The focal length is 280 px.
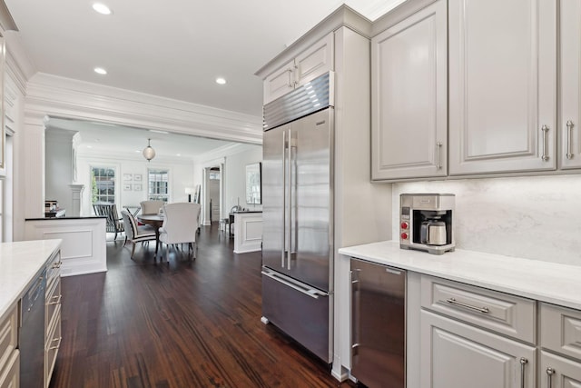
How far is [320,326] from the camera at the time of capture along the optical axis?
1.96m

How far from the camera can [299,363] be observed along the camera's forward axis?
2031mm

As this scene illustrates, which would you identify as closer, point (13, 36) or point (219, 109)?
point (13, 36)

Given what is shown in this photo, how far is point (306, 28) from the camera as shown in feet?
8.61

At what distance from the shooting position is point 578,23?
47.0 inches

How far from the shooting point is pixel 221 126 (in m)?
5.26

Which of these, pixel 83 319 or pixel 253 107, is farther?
pixel 253 107

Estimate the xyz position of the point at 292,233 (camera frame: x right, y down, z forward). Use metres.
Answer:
(0.02, 0.31, 2.18)

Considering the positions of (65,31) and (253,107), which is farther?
(253,107)

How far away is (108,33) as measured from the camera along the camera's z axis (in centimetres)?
274

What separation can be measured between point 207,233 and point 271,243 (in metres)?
6.59

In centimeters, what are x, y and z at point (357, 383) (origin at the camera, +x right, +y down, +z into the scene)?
(43, 123, 180)

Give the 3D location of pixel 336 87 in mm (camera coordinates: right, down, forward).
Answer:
(313, -725, 1893)

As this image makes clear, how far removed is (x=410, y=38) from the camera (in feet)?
5.85

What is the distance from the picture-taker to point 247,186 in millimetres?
7914

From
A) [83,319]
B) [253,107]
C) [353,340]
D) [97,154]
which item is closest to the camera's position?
[353,340]

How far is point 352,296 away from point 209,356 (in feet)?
3.97

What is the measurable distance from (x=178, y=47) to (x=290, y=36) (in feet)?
4.08

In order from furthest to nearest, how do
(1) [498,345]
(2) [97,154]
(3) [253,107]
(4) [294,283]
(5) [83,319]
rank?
(2) [97,154], (3) [253,107], (5) [83,319], (4) [294,283], (1) [498,345]

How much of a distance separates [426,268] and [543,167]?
0.71 m

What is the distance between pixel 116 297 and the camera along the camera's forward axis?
3.26 meters

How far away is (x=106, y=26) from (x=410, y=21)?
271cm

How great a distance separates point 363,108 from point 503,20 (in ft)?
2.80
